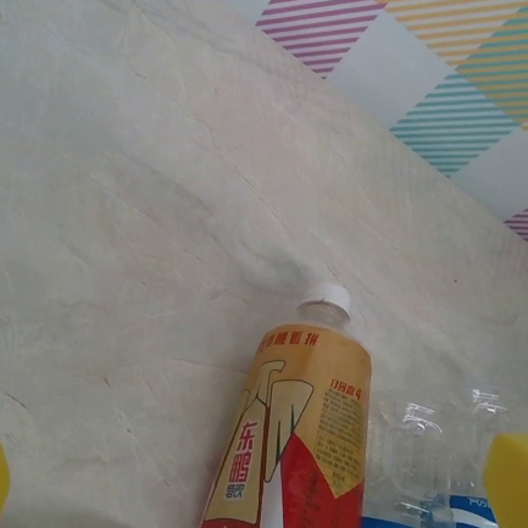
<question>To help someone find the crushed blue-labelled bottle at (427, 527), should I tell them to look left of the tan-and-red bottle at (290, 460) in the image?</question>
<answer>no</answer>
<question>Which should a helper touch first if told to work through the objects from left to right in this photo, the tan-and-red bottle at (290, 460) or the crushed blue-labelled bottle at (427, 527)?</question>
<answer>the tan-and-red bottle</answer>
